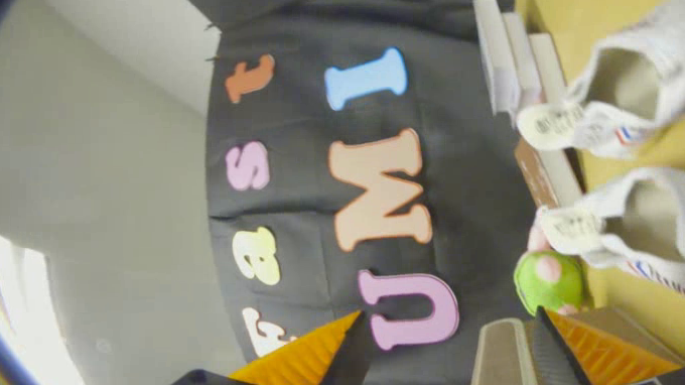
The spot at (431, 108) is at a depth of 930 mm.
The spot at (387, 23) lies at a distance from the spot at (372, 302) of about 1044 mm.
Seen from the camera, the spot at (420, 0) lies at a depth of 919 mm.
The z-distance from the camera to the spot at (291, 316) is 1112 mm.
